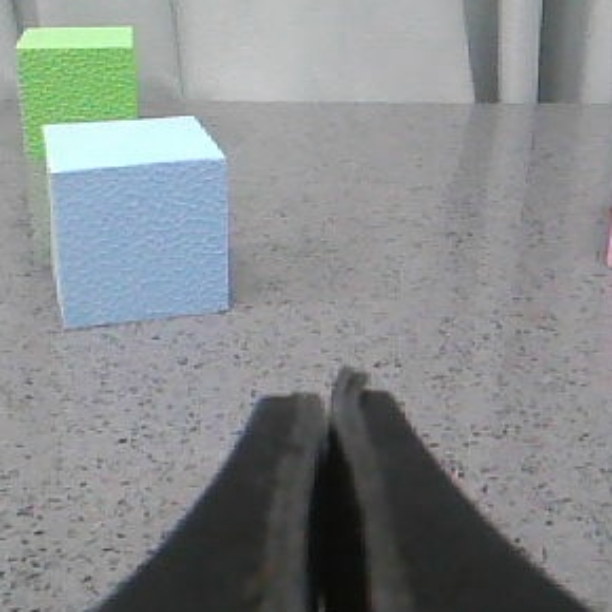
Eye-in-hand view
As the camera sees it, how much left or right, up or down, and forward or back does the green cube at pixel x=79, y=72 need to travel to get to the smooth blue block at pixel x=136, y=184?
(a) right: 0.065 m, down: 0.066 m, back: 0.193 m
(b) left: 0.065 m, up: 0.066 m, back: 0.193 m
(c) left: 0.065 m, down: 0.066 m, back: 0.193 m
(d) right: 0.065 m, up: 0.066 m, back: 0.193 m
(a)

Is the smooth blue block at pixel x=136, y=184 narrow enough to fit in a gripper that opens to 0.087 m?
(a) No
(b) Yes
(b)

